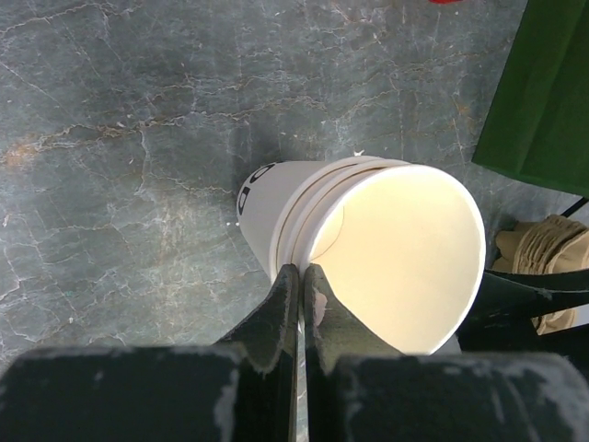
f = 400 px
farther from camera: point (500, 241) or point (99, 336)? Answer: Point (500, 241).
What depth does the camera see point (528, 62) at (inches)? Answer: 15.1 inches.
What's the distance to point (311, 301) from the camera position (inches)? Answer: 4.1 inches.
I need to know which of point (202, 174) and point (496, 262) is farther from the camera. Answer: Point (496, 262).
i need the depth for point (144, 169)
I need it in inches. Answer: 9.7 inches.
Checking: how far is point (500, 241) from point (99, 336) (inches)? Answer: 17.8 inches.
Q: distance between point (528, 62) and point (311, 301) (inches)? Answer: 15.8 inches.
